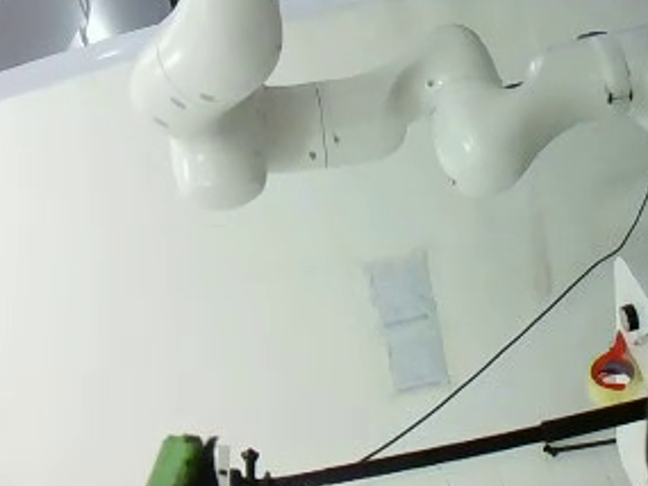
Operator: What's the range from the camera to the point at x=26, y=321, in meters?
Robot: The point at x=26, y=321 has a depth from the camera of 2.558 m.
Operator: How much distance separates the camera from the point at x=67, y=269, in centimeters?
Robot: Looking through the camera, the point at x=67, y=269 is about 244.9 cm away.
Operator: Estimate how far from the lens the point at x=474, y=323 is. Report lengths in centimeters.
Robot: Looking through the camera, the point at x=474, y=323 is about 265.6 cm away.
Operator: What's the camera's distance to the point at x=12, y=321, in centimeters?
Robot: The point at x=12, y=321 has a depth from the camera of 255.6 cm.
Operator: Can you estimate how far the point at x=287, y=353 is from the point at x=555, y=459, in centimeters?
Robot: Measured in 3D, the distance from the point at x=555, y=459 to the point at x=287, y=353 is 132.6 cm.
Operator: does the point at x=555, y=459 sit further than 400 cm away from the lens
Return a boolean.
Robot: false
